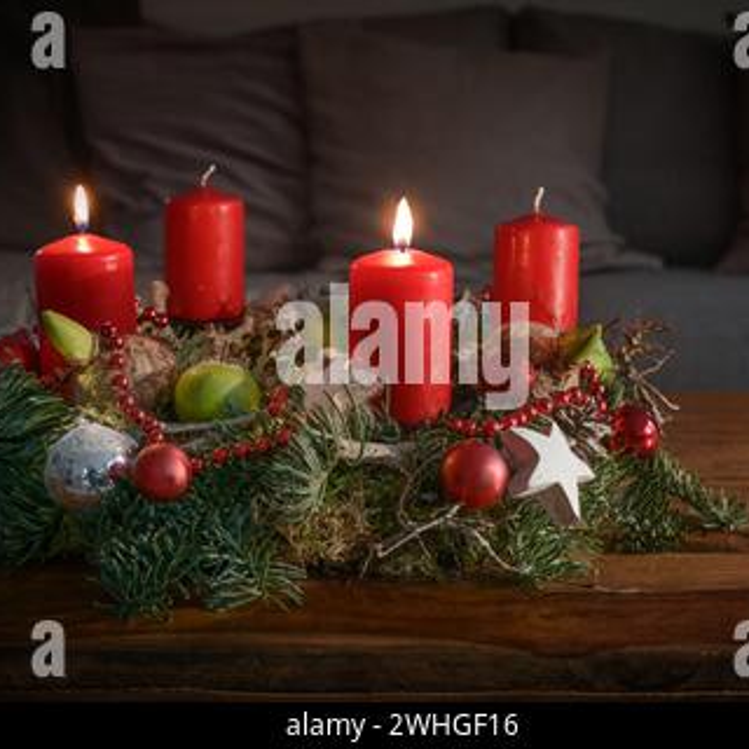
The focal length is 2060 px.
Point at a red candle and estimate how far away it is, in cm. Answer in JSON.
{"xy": [410, 328], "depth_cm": 126.2}
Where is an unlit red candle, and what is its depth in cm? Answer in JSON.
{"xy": [204, 256], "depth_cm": 145.9}
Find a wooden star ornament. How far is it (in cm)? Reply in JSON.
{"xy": [546, 471], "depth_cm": 121.3}
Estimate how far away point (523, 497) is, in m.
1.23
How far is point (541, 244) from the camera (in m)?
1.36
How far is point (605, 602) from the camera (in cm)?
121.8
